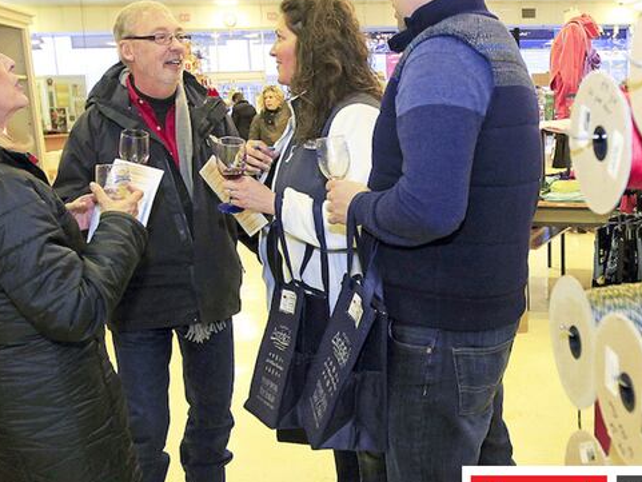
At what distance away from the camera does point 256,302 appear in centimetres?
539

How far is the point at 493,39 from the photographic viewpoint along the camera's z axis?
4.43ft

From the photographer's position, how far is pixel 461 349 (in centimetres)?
144

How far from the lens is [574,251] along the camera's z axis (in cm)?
654

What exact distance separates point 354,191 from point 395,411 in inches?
18.6

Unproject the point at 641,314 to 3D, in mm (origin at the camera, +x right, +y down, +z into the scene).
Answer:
(383, 88, 831)

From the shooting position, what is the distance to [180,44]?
88.5 inches

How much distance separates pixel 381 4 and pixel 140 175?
15528 mm

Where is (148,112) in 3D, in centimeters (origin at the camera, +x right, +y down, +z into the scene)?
(-51, -39, 227)

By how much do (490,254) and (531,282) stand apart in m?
4.30

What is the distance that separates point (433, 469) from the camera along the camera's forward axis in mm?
1476

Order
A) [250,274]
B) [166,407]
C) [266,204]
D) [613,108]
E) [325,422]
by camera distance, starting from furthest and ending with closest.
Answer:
[250,274], [166,407], [266,204], [325,422], [613,108]

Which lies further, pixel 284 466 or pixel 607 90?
pixel 284 466

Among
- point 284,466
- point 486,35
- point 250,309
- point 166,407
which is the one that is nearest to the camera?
point 486,35

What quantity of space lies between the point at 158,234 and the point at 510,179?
3.91 ft

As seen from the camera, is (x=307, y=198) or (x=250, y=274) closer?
(x=307, y=198)

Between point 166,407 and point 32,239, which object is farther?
point 166,407

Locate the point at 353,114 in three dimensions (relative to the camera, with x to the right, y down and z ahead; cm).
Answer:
(8, -31, 178)

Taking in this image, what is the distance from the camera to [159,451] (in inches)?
89.3

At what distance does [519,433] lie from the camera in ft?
9.88

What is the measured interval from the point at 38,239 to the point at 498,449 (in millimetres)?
1296

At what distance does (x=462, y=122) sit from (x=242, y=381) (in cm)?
284

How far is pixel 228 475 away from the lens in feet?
9.53
